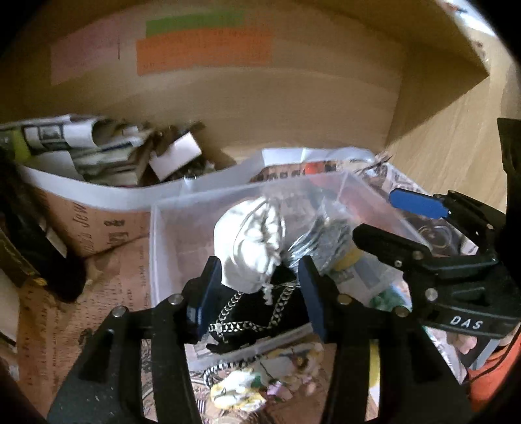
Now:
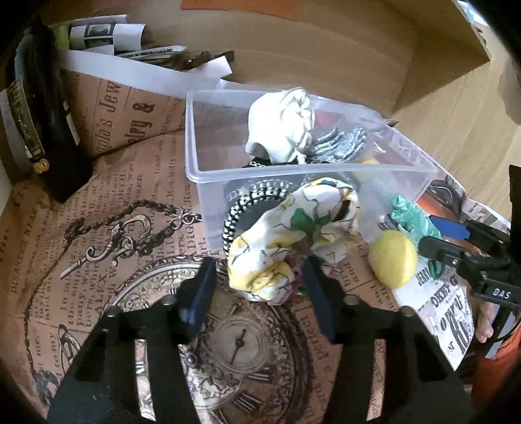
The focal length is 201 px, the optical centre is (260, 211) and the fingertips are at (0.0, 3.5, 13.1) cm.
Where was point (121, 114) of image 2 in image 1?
[96, 229]
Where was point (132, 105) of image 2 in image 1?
[103, 222]
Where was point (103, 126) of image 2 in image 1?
[84, 237]
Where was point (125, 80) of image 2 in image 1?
[88, 202]
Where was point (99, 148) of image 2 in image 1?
[86, 252]
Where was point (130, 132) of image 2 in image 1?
[110, 241]
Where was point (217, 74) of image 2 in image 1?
[186, 156]
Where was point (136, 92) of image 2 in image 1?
[102, 213]
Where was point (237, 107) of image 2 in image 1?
[210, 199]
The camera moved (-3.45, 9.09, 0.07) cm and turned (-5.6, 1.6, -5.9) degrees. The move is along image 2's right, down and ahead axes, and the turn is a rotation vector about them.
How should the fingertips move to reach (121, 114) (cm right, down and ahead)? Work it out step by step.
Match in image 1: (96, 229)
Lens distortion: too large to triangulate
Estimated depth: about 16.2 cm
Right of the camera: about -15.2 cm
Down from the camera: about -10.6 cm
From the fingertips = (right, down, depth) - fingertips = (-15.2, -10.6, 16.2) - (0.0, 3.5, 13.1) = (-15.2, -14.1, 3.1) cm
Between the fingers? no
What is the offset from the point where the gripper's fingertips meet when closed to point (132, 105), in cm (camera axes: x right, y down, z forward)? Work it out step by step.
Match in image 1: (103, 222)
Lens distortion: too large to triangulate
Estimated depth: about 15.9 cm
Right of the camera: about -13.6 cm
Down from the camera: about -11.2 cm
From the fingertips = (right, down, depth) - fingertips = (-13.6, -11.2, 15.9) - (0.0, 3.5, 13.1) = (-13.6, -14.7, 2.8) cm
Between the fingers? no
